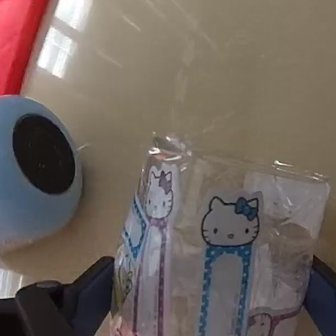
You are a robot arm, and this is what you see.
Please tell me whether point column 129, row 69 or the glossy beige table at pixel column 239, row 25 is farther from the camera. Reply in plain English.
Of point column 129, row 69 and the glossy beige table at pixel column 239, row 25, the one farther from the camera is point column 129, row 69.
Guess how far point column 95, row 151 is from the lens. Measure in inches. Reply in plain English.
The camera sees point column 95, row 151 at a depth of 8.6 in.
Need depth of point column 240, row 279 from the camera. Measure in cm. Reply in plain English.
In this image, the depth of point column 240, row 279 is roughly 10.8 cm.
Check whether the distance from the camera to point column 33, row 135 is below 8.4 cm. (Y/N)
N.
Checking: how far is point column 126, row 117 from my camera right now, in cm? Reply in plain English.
Measured from the camera, point column 126, row 117 is 21.2 cm away.
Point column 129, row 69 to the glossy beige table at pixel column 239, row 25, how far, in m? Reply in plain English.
The direct distance between point column 129, row 69 and the glossy beige table at pixel column 239, row 25 works out to 0.066 m.
